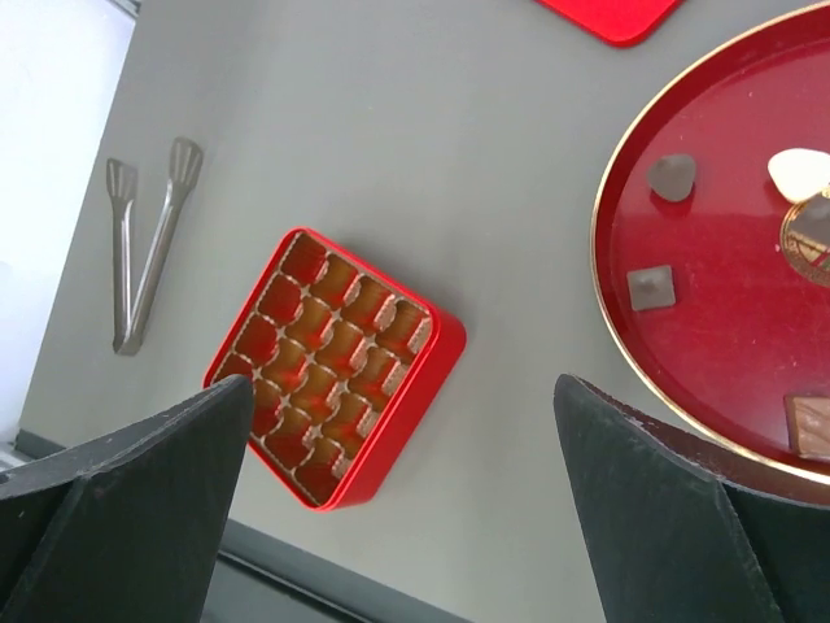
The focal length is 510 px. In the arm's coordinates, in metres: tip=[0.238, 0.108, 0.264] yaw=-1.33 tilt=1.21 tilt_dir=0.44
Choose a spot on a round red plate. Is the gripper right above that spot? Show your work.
Round red plate: pixel (742, 343)
Spot straight below the gripper: (568, 434)
Offset right in the picture ≈ 0.116 m
Offset up in the picture ≈ 0.053 m
Picture right, in the arm's axes = (cos(yaw), sin(yaw)) = (cos(-1.33), sin(-1.33)) = (0.238, -0.971)
Picture up, in the arm's axes = (-sin(yaw), cos(yaw)) = (0.971, 0.238)
Move = offset right × picture right + offset up × picture up = 0.116 × (0.238, -0.971) + 0.053 × (0.971, 0.238) = (0.079, -0.100) m
Goal = tip + move = (0.238, 0.108) + (0.079, -0.100) = (0.317, 0.008) m
Length of the move = √(0.079² + (-0.100)²) = 0.127 m
Lined up (within 0.02 m)? 0.127 ≥ 0.02, so no
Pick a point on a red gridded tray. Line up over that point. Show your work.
Red gridded tray: pixel (346, 356)
Spot straight below the gripper: (568, 434)
Offset right in the picture ≈ -0.172 m
Offset up in the picture ≈ 0.068 m
Picture right, in the arm's axes = (cos(yaw), sin(yaw)) = (cos(-1.33), sin(-1.33)) = (0.238, -0.971)
Picture up, in the arm's axes = (-sin(yaw), cos(yaw)) = (0.971, 0.238)
Move = offset right × picture right + offset up × picture up = -0.172 × (0.238, -0.971) + 0.068 × (0.971, 0.238) = (0.025, 0.183) m
Goal = tip + move = (0.238, 0.108) + (0.025, 0.183) = (0.263, 0.291) m
Length of the move = √(0.025² + 0.183²) = 0.185 m
Already lined up (within 0.02 m)? 0.185 ≥ 0.02, so no
